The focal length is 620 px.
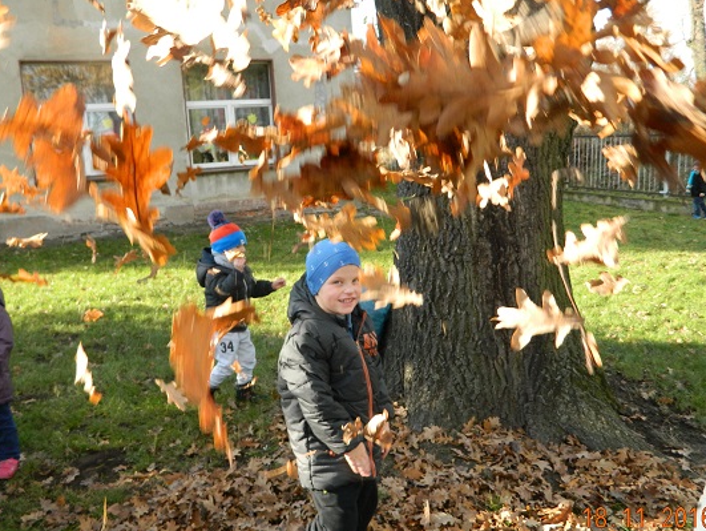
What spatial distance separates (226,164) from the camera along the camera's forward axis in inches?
480

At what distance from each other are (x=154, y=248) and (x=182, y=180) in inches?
6.3

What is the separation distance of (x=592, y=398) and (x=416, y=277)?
4.47 ft

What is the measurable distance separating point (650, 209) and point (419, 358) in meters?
11.0

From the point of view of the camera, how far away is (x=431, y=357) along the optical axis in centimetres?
400

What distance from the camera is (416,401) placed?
405 cm

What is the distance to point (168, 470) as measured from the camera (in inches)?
152

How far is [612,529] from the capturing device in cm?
323

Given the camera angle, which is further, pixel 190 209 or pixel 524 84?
pixel 190 209

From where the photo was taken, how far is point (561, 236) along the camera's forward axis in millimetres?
3896

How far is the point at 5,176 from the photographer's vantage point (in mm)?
1276

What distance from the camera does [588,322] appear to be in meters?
6.33

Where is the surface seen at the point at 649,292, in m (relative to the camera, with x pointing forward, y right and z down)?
(7.37, 3.47, 0.31)

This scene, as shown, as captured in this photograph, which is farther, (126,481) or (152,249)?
(126,481)

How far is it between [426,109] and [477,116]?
0.08 meters

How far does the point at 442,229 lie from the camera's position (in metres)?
3.79

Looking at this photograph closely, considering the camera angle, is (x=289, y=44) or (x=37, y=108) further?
(x=289, y=44)

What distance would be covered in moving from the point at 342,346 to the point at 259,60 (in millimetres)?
10516

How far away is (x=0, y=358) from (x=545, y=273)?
11.0 feet

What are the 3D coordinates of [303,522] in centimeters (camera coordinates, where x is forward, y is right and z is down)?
(323, -26, 133)

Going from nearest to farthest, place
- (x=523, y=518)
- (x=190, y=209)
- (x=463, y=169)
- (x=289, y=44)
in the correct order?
1. (x=463, y=169)
2. (x=289, y=44)
3. (x=523, y=518)
4. (x=190, y=209)

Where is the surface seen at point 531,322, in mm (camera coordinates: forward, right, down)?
(1620, 461, 148)

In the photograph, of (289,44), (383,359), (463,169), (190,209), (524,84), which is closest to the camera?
(524,84)
